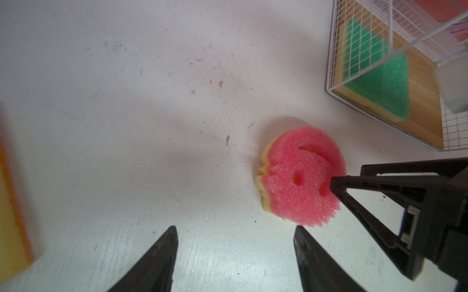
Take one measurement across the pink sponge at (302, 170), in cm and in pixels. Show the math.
Actual size: about 10.0 cm
Edge pixels: (289, 219), (314, 127)
Size in pixels = sqrt((314 - 289)^2 + (219 - 127)^2) = 95 px
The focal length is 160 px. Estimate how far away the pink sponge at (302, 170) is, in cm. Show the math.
Distance from the camera = focal length * actual size / size in pixels = 160 * 10.0 / 95 = 16.8 cm
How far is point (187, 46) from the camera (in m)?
0.188
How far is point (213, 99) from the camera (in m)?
0.189
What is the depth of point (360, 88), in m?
0.231
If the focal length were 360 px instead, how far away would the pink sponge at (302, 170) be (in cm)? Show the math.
Distance from the camera = focal length * actual size / size in pixels = 360 * 10.0 / 95 = 37.9 cm
